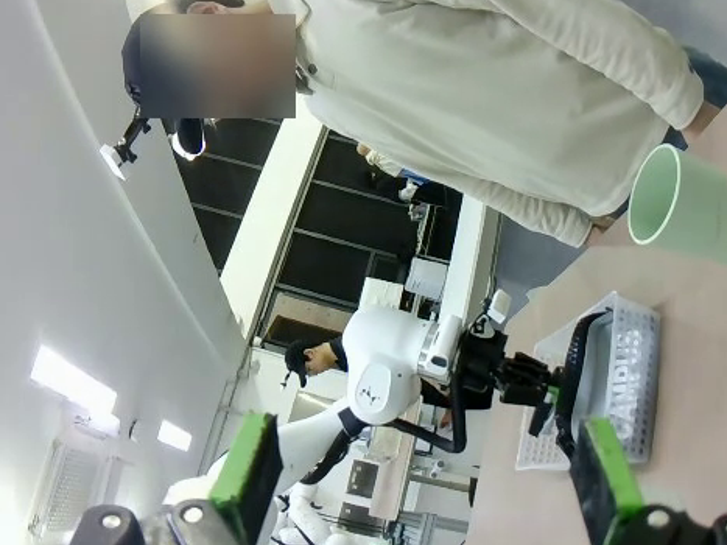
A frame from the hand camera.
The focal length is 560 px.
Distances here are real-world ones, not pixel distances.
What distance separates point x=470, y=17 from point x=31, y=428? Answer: I'd say 2.5m.
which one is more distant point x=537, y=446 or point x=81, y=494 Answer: Point x=81, y=494 lies farther out.
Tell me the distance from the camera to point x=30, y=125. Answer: Estimated at 1.9m.
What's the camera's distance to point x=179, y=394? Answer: It's 4.1m away.
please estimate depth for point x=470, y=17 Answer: The depth is 0.7m.
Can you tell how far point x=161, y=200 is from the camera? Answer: About 3.2m.
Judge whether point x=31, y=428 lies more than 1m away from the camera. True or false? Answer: True.
